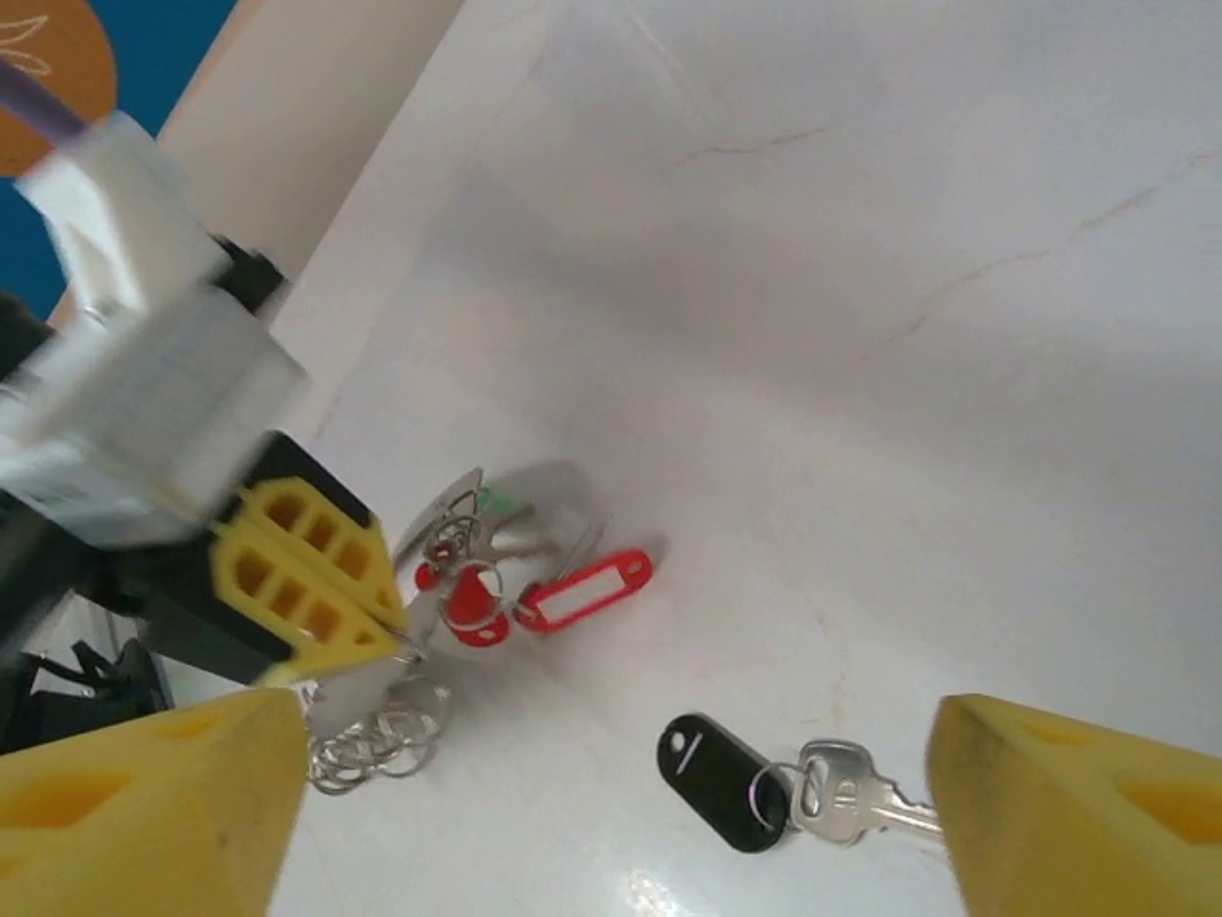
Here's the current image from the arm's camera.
If this image were displayed normally, would the silver key at (860, 801) show up on the left or right half?
Answer:
right
To stop the red tag at (548, 606) from being pushed sideways into the silver key at (860, 801), which side of the red tag at (548, 606) should a stopper go on, left or right, as the camera sees it?
Answer:
right
